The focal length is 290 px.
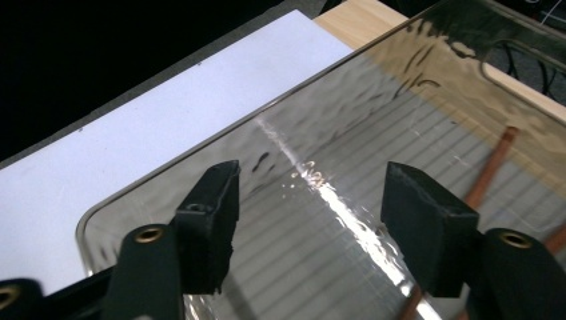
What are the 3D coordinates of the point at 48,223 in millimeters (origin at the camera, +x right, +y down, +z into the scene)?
(-178, 48, 219)

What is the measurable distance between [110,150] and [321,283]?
7.99 inches

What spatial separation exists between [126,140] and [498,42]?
28.8 centimetres

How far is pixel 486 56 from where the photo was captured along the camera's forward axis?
0.20 metres

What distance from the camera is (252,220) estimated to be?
0.658 ft

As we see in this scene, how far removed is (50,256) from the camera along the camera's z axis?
205 mm

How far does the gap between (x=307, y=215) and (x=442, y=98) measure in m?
0.15

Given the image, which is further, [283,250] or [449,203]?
[283,250]

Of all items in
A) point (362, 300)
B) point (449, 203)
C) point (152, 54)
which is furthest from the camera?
point (152, 54)

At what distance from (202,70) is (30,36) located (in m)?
0.74

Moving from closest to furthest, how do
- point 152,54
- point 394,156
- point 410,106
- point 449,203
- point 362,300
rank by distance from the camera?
point 449,203, point 362,300, point 394,156, point 410,106, point 152,54

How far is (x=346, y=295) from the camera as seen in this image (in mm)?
171

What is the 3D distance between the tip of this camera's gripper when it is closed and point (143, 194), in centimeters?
8.6

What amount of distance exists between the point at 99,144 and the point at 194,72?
4.22 inches

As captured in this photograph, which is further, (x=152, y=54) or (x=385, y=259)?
(x=152, y=54)

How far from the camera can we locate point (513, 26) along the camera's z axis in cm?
17.2

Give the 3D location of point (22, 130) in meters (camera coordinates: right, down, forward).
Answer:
(-0.820, -0.095, 0.906)

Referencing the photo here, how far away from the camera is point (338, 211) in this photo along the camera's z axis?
0.20 metres

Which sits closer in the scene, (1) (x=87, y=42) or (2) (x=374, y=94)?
(2) (x=374, y=94)

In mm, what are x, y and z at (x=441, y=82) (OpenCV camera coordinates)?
(130, -64, 238)

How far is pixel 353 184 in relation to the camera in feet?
0.67

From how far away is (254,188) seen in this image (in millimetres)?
208

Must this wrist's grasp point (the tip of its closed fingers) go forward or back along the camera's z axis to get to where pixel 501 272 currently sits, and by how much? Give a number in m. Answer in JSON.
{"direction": "back", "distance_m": 0.056}

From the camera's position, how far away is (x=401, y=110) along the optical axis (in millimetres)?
232

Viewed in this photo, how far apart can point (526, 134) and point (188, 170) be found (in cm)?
22.8

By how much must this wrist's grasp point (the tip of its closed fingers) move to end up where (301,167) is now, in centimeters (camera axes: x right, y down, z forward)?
(0.5, -0.1, 10.4)

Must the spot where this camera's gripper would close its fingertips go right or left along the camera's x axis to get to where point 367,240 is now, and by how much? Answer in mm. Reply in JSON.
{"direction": "right", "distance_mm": 46}
